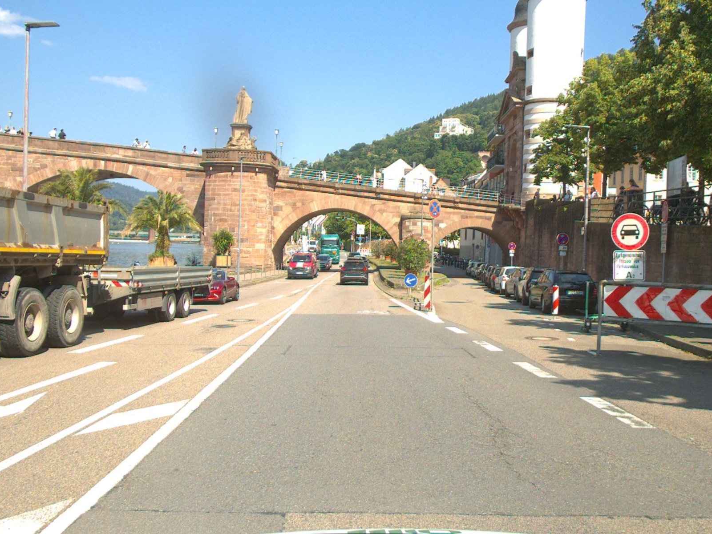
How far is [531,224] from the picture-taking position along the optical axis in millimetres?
48409

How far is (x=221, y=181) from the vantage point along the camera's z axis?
60.2m

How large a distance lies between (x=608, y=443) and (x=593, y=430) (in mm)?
599

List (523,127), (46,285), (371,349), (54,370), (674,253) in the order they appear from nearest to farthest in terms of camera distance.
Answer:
1. (54,370)
2. (371,349)
3. (46,285)
4. (674,253)
5. (523,127)

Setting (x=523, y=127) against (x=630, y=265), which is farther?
(x=523, y=127)

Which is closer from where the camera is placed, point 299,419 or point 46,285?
point 299,419

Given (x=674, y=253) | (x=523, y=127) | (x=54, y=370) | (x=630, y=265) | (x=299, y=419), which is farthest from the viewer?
(x=523, y=127)

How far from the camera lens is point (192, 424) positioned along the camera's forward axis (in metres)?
6.79

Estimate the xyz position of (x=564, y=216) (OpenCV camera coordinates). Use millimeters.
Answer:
(11208, -2613, 38345)

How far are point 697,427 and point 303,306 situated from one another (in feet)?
62.4

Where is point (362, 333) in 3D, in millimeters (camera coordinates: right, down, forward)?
(148, 1375, 15690)

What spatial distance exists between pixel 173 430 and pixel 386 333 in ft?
30.6

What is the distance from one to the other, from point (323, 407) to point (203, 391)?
1726 millimetres

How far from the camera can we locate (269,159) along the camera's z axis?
60.7 m

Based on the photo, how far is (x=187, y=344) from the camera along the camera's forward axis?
1340cm

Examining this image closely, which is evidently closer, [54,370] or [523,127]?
[54,370]

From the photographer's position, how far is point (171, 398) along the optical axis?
26.7ft

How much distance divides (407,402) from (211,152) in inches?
2161

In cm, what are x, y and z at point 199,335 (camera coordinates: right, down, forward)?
(-329, 137, 1515)

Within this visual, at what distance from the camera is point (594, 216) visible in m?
33.3

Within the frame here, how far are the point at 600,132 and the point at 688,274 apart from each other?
19649 mm

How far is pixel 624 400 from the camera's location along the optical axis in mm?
8221

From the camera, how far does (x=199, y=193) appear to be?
214 feet
